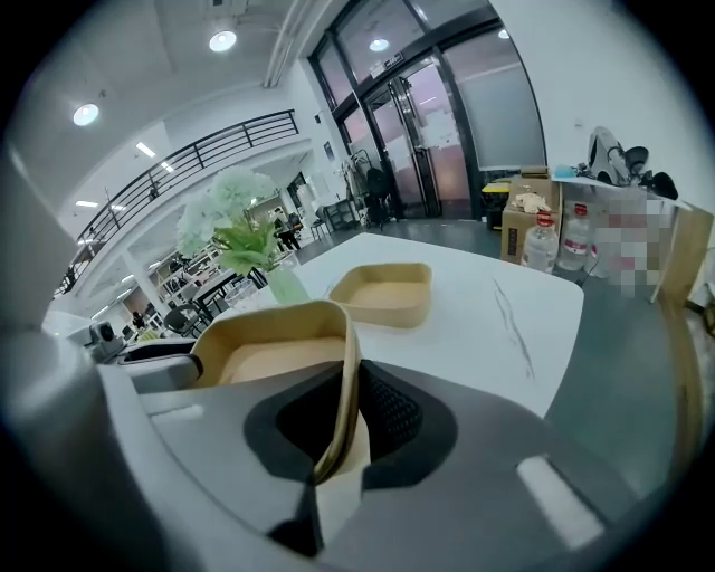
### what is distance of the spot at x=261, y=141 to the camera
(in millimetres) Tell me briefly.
About 3336 millimeters from the camera.

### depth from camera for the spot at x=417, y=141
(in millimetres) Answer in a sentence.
Its depth is about 2200 millimeters.

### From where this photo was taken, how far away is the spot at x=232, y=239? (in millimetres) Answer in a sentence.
The camera is 193 millimeters from the spot at x=232, y=239.

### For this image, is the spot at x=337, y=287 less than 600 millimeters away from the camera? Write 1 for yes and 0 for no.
1

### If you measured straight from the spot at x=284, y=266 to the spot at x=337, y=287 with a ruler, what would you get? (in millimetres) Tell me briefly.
Best guess: 105 millimeters.

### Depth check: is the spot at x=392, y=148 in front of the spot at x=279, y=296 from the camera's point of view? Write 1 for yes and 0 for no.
0

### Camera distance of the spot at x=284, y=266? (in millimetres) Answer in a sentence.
It's 280 millimeters away.

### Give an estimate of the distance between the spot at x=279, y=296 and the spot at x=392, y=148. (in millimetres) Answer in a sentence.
It comes to 3465 millimeters.

